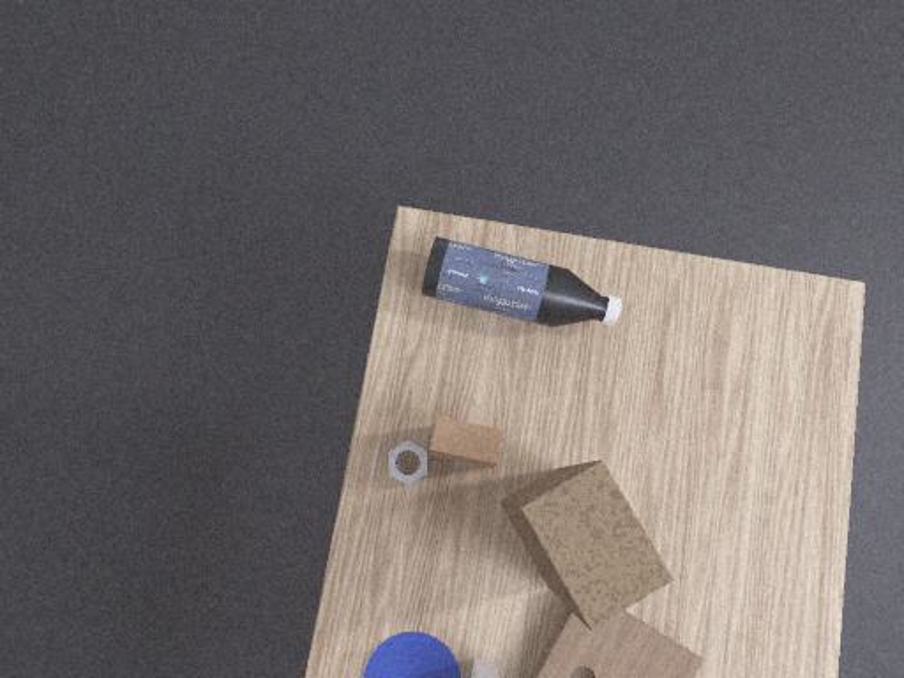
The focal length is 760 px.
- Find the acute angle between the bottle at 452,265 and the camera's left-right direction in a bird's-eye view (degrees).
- 14 degrees.
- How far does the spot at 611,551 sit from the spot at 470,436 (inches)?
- 7 in.
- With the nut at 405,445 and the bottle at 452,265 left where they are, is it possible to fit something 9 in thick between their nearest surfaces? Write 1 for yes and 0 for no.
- 0
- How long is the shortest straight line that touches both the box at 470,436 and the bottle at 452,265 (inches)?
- 5 in.
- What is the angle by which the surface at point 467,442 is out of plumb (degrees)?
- 90 degrees.
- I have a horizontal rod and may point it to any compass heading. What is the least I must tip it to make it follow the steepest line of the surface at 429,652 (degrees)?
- 0 degrees.
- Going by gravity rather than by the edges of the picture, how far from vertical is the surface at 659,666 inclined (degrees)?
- 90 degrees.
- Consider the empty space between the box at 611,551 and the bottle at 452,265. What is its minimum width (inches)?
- 6 in.
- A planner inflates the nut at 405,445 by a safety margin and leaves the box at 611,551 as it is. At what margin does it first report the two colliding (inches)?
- 3 in.
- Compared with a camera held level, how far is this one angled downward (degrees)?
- 79 degrees.
